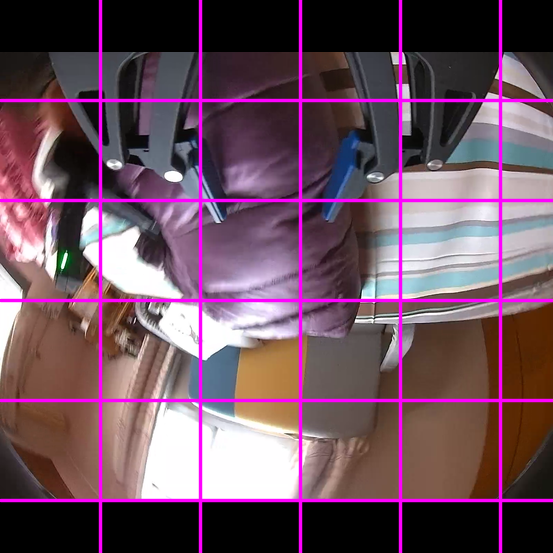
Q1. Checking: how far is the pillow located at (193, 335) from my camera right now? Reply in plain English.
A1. It's roughly 0.840 m from the lens.

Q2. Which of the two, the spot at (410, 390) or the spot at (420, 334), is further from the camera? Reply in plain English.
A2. Farther: the spot at (420, 334)

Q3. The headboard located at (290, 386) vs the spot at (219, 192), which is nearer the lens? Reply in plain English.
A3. The spot at (219, 192), I think.

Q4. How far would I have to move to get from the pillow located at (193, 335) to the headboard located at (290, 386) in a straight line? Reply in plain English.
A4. Somewhere around 0.531 m.

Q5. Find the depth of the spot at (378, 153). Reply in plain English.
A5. It's 0.060 m away.

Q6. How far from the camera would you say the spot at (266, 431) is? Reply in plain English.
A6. Close to 1.091 m.

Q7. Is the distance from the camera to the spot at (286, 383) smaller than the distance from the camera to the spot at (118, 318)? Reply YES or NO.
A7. YES.

